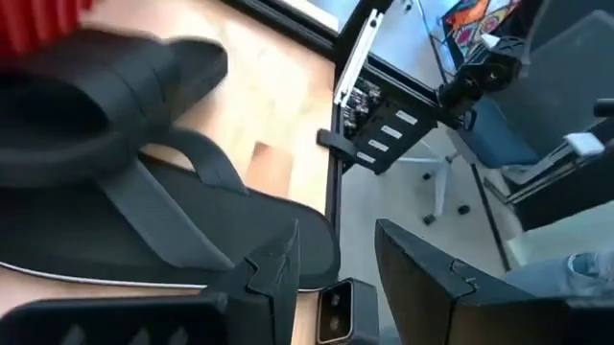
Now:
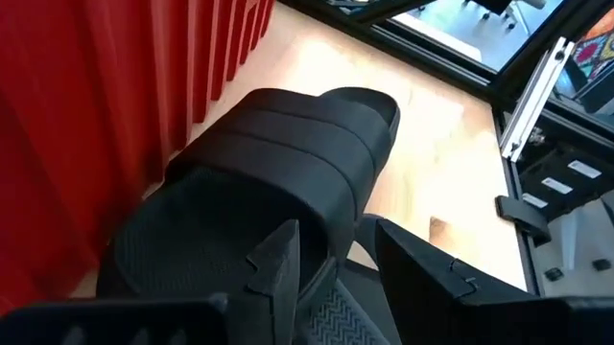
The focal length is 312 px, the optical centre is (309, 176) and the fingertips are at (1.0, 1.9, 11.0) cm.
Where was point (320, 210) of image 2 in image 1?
[99, 100]
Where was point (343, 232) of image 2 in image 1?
[128, 119]
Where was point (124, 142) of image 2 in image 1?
out of view
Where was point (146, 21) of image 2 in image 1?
out of view
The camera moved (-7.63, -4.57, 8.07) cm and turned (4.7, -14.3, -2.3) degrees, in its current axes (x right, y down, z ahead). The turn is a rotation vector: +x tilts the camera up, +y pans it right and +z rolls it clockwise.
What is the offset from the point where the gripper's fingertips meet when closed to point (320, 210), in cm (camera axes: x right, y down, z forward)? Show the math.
Same point in image 1: (99, 100)
Lens distortion: small
With the camera's turn undone = (99, 100) rotated by (-4.7, 14.3, 2.3) degrees = (202, 128)
Shift in x = 202 - 320 = -118 px
Pixels from centre = 202 - 309 = -107 px
Depth = (focal length * move right - pixels from centre * move ahead) / shift = (312 * (-7.63) - (-107) * 8.07) / (-118) = (-2380.56 - (-863.49)) / (-118) = -1517.07 / (-118) = 12.9 cm
Right of the camera = (x - centre x) * depth / focal length = (320 - 309) * 12.9 / 312 = 0.5 cm
Down from the camera = (y - centre y) * depth / focal length = (210 - 176) * 12.9 / 312 = 1.4 cm
Offset = (right, down, depth) - fingertips = (0.5, 1.4, 12.9) - (1.0, 1.9, 11.0) = (-0.5, -0.5, 1.9) cm
If I closed now, would that point be between the fingertips? no
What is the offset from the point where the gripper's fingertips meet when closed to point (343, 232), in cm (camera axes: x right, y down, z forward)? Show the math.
Same point in image 1: (128, 119)
Lens distortion: small
With the camera's turn undone = (128, 119) rotated by (-4.7, 14.3, 2.3) degrees = (224, 145)
Shift in x = 224 - 343 = -119 px
Pixels from centre = 224 - 309 = -85 px
Depth = (focal length * move right - pixels from centre * move ahead) / shift = (312 * (-7.63) - (-85) * 8.07) / (-119) = (-2380.56 - (-685.95)) / (-119) = -1694.61 / (-119) = 14.2 cm
Right of the camera = (x - centre x) * depth / focal length = (343 - 309) * 14.2 / 312 = 1.5 cm
Down from the camera = (y - centre y) * depth / focal length = (232 - 176) * 14.2 / 312 = 2.5 cm
Offset = (right, down, depth) - fingertips = (1.5, 2.5, 14.2) - (1.0, 1.9, 11.0) = (0.5, 0.6, 3.2) cm
If I closed now, would that point be between the fingertips? no
